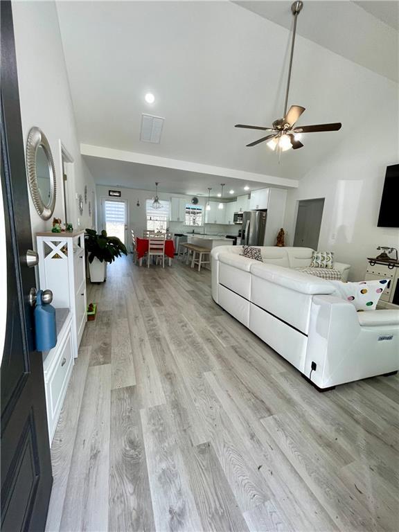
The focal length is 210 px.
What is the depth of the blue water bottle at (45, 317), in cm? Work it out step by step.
Edge pixels: (43, 290), (46, 352)
Real span: about 20.5 cm
Apparent span = sqrt((46 - 43)^2 + (352 - 290)^2) = 62 px
Distance = focal length * real span / apparent span = 210 * 20.5 / 62 = 69.4 cm
